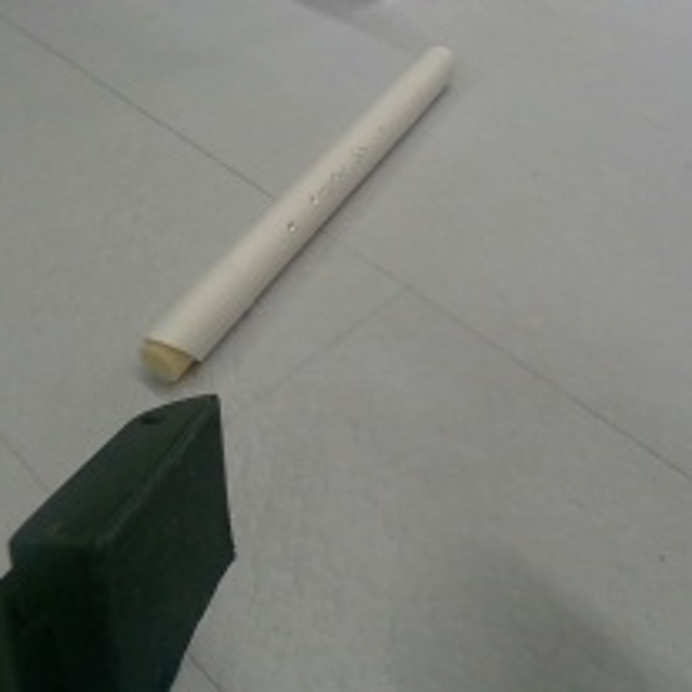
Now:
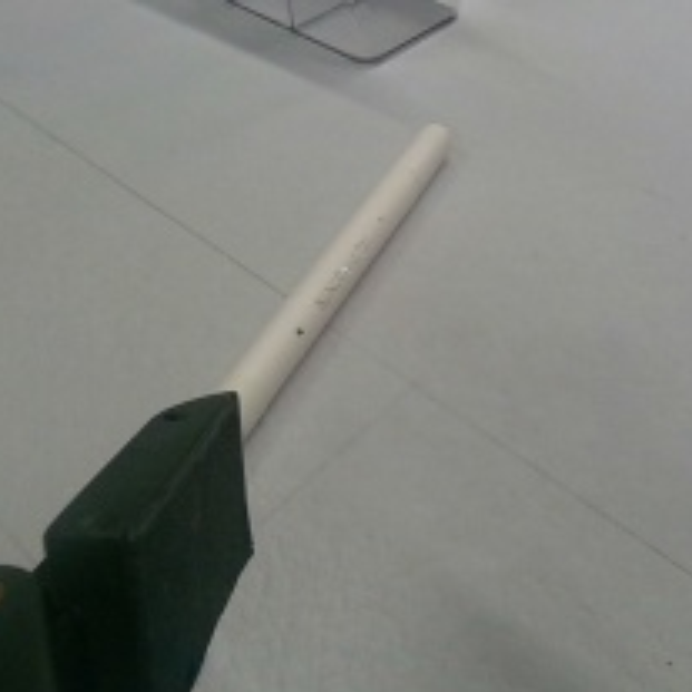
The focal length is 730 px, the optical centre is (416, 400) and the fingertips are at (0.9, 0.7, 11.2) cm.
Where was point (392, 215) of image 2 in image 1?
[393, 128]
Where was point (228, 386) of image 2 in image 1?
[211, 287]
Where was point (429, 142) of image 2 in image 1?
[434, 61]
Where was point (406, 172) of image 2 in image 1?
[408, 88]
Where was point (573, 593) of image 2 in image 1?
[564, 487]
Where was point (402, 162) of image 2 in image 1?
[405, 77]
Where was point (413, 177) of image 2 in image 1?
[416, 95]
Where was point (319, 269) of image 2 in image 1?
[314, 172]
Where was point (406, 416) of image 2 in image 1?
[398, 316]
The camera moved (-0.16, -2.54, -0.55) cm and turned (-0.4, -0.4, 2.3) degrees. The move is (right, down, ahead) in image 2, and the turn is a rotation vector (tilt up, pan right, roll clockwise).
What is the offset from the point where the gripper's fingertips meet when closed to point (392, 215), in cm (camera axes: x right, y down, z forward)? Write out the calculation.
In image 1: (393, 128)
Lens distortion: small
Without the rotation = (393, 128) rotated by (0.4, 0.4, -2.3) degrees = (387, 123)
Shift in y = 123 − 215 = -92 px
Pixels from centre = 123 − 400 = -277 px
Depth = (focal length × move down − pixels from centre × move ahead) ÷ shift = (730 × (-2.54) − (-277) × (-0.55)) ÷ (-92) = (-1854.2 − 152.35) ÷ (-92) = -2006.55 ÷ (-92) = 21.8 cm
Right of the camera = (x − centre x) × depth ÷ focal length = (392 − 416) × 21.8 ÷ 730 = -0.7 cm
Down from the camera = (y − centre y) × depth ÷ focal length = (215 − 400) × 21.8 ÷ 730 = -5.5 cm
Offset = (right, down, depth) − fingertips = (-0.7, -5.5, 21.8) − (0.9, 0.7, 11.2) = (-1.6, -6.2, 10.6) cm
Would closing now pinch that exact spot? no
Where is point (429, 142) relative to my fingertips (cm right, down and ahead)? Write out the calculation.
In image 1: (434, 61)
Lens distortion: small
Without the rotation = (434, 61) rotated by (0.4, 0.4, -2.3) degrees = (425, 54)
Shift in y = 54 − 142 = -88 px
Pixels from centre = 54 − 400 = -346 px
Depth = (focal length × move down − pixels from centre × move ahead) ÷ shift = (730 × (-2.54) − (-346) × (-0.55)) ÷ (-88) = (-1854.2 − 190.3) ÷ (-88) = -2044.5 ÷ (-88) = 23.2 cm
Right of the camera = (x − centre x) × depth ÷ focal length = (429 − 416) × 23.2 ÷ 730 = 0.4 cm
Down from the camera = (y − centre y) × depth ÷ focal length = (142 − 400) × 23.2 ÷ 730 = -8.2 cm
Offset = (right, down, depth) − fingertips = (0.4, -8.2, 23.2) − (0.9, 0.7, 11.2) = (-0.5, -8.9, 12.0) cm
Would closing now pinch that exact spot? no
